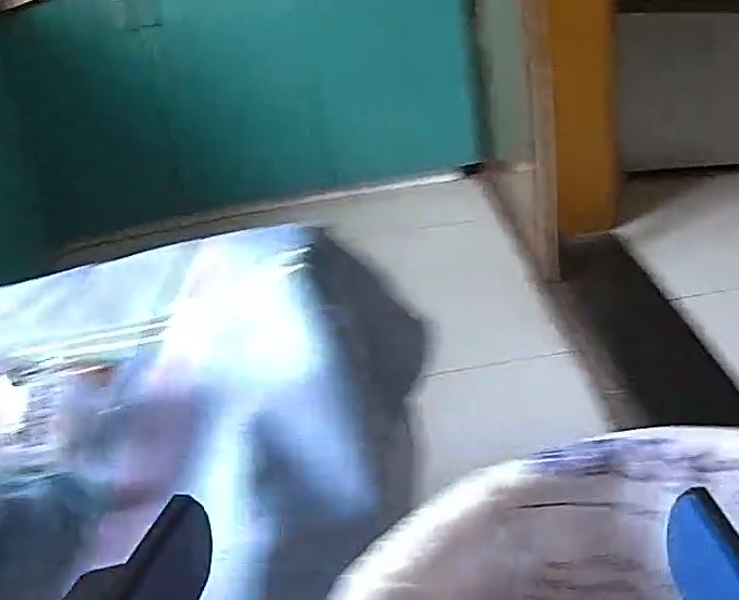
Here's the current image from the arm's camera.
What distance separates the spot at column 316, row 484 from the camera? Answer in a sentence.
The range from the camera to the spot at column 316, row 484 is 266 mm.
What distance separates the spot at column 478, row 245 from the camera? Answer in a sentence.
The range from the camera to the spot at column 478, row 245 is 1560 mm.
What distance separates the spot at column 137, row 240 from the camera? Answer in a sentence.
The range from the camera to the spot at column 137, row 240 is 1876 mm.
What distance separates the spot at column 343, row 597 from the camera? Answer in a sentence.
The range from the camera to the spot at column 343, row 597 is 222 mm.
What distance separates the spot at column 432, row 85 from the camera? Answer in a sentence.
The range from the camera to the spot at column 432, row 85 is 1765 mm.
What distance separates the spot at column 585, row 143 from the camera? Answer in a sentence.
The range from the camera to the spot at column 585, row 143 is 1338 mm.
